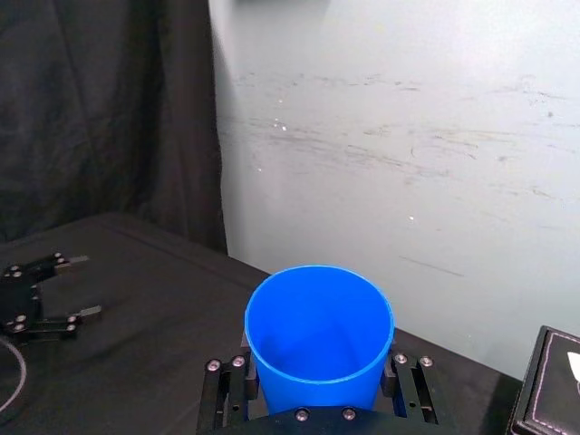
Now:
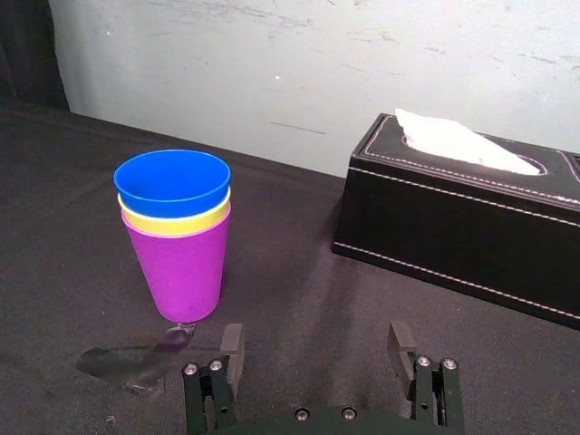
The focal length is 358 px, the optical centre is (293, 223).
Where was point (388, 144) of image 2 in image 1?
[560, 403]
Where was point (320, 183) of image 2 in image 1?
[464, 375]
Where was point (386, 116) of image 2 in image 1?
[551, 332]
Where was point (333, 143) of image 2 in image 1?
[472, 286]
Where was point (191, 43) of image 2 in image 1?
[330, 182]
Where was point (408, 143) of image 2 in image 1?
out of view
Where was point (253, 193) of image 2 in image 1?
hidden
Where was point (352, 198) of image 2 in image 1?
out of view
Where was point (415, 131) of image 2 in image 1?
out of view
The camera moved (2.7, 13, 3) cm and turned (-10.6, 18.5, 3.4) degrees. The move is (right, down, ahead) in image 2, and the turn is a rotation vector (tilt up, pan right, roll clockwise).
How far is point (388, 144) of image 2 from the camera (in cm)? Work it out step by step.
Same point in image 1: (560, 403)
Lens distortion: small
Corrected for the turn = (560, 403) rotated by (10.6, -18.5, -3.4) degrees = (407, 296)
Shift in y = 296 - 144 = 152 px
Pixels from centre = 296 - 223 = 73 px
Depth = (focal length * move down - pixels from centre * move ahead) / shift = (358 * 13 - 73 * 3) / 152 = (4654 - 219) / 152 = 4435 / 152 = 29.2 cm
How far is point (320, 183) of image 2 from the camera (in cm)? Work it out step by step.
Same point in image 1: (464, 375)
Lens distortion: small
Corrected for the turn = (464, 375) rotated by (10.6, -18.5, -3.4) degrees = (337, 286)
Shift in y = 286 - 183 = 103 px
Pixels from centre = 286 - 223 = 63 px
Depth = (focal length * move down - pixels from centre * move ahead) / shift = (358 * 13 - 63 * 3) / 103 = (4654 - 189) / 103 = 4465 / 103 = 43.3 cm
